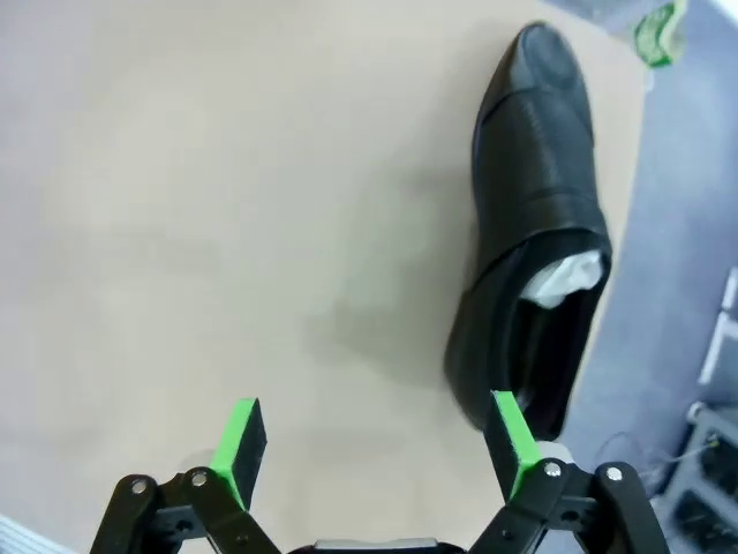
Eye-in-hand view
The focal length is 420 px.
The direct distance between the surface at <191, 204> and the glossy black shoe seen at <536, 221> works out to 8.4 inches.
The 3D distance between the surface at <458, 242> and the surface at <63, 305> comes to 11.8 inches.
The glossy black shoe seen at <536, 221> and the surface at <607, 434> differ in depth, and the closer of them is the glossy black shoe seen at <536, 221>.
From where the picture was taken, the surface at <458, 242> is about 11.1 inches away.
